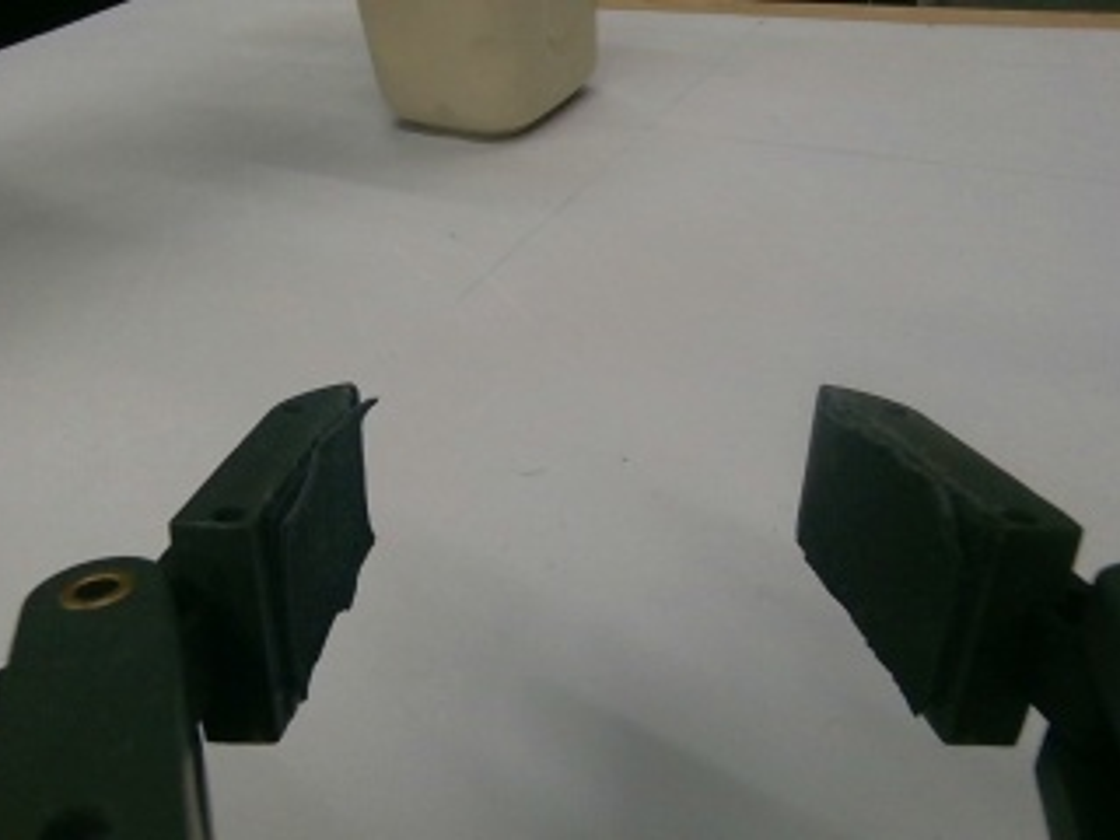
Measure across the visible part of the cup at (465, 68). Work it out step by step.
Actual span ≈ 9.3 cm
Opposite edges: (376, 68), (593, 68)
Span in pixels = 593 - 376 = 217 px
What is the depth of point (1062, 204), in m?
0.231
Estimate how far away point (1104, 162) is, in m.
0.245
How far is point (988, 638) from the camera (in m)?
0.072
